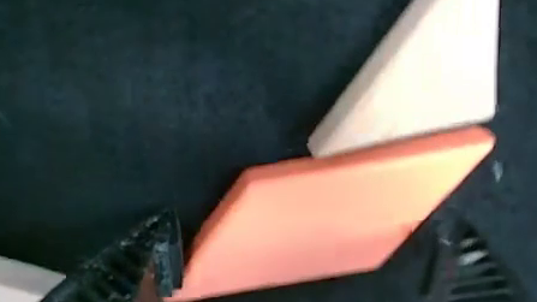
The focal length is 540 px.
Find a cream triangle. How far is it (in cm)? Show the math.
Position in the image: (430, 72)
Edges: (393, 24), (496, 101)
Apparent span = √((496 − 393)² + (101 − 24)²) = 129 px
Actual span ≈ 2.7 cm
Distance = focal length × actual span / apparent span = 540 × 2.7 / 129 = 11.3 cm
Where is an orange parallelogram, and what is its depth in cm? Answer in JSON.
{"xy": [340, 211], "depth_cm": 11.6}
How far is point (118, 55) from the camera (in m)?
0.104
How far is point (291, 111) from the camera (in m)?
0.110
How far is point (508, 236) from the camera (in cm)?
12.7
